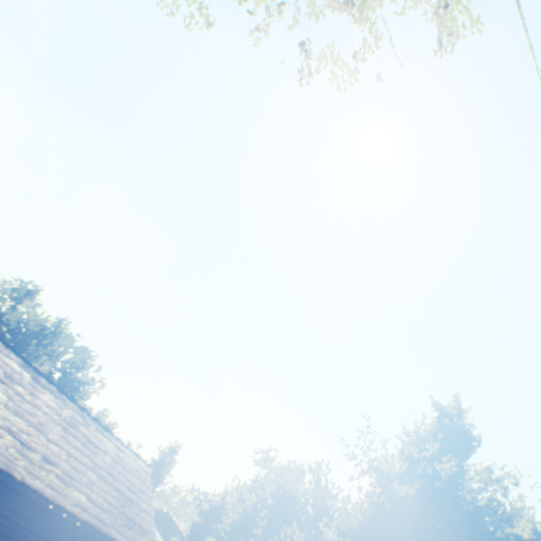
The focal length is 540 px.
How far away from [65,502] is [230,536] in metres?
43.4

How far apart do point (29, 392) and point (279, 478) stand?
6405cm

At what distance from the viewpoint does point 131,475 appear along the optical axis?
16.3 metres

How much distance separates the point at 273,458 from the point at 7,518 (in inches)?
2467

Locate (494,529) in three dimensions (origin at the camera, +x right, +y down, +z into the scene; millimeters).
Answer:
(22292, 25797, 48859)

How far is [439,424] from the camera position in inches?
1490

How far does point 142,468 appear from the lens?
56.1ft

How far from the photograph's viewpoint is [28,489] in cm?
1199

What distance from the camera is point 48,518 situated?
1257 centimetres

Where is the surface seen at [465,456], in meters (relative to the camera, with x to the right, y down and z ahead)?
(14.63, 13.97, 37.76)

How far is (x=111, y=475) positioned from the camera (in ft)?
49.9

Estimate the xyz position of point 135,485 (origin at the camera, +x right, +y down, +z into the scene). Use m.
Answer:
(-4.01, 6.56, 16.09)

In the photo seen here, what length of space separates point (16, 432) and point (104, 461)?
11.1 feet

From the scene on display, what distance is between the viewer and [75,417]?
15226mm

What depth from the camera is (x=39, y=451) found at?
12937mm

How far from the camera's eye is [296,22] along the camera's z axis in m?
12.5
